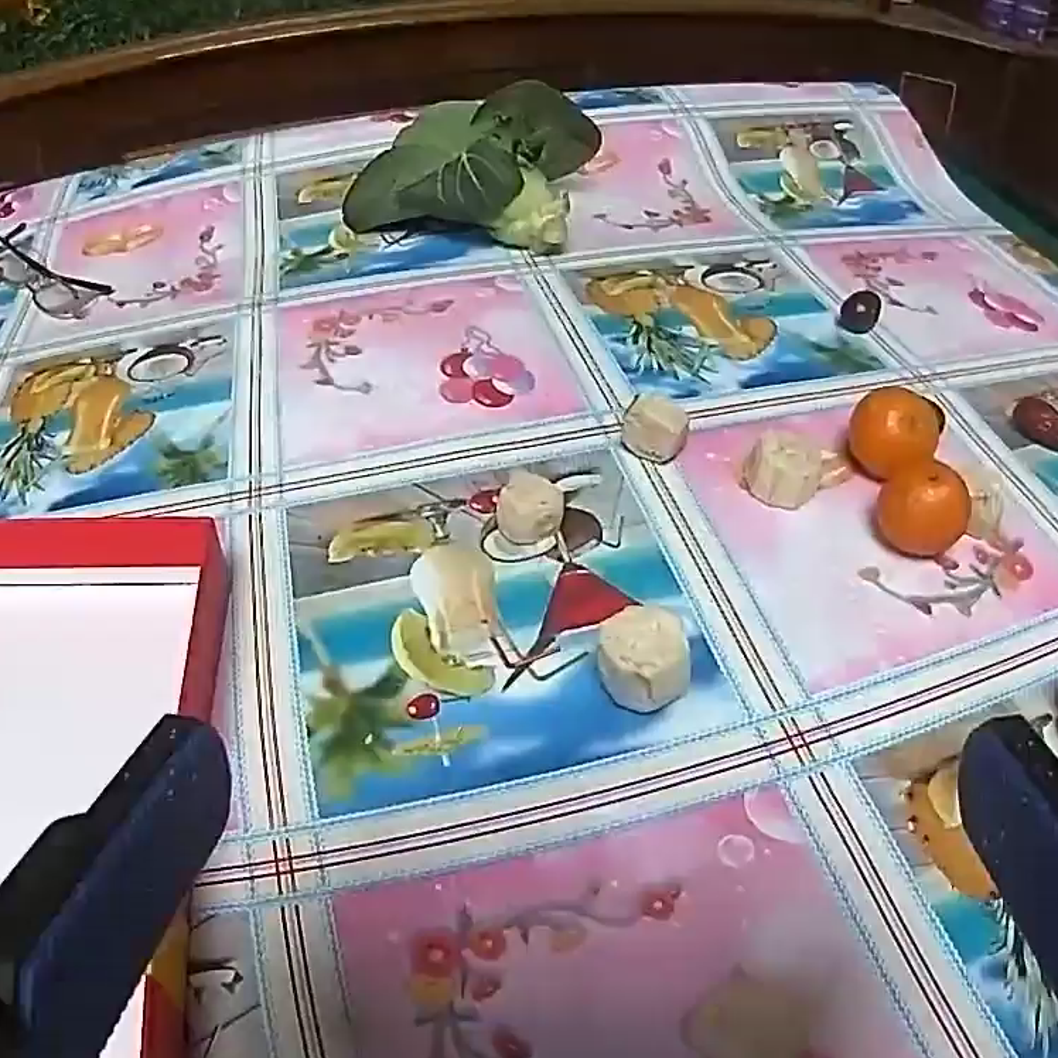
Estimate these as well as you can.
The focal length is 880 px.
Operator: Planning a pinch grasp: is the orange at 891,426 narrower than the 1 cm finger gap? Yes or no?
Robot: No
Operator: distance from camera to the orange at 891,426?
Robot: 29.8 cm
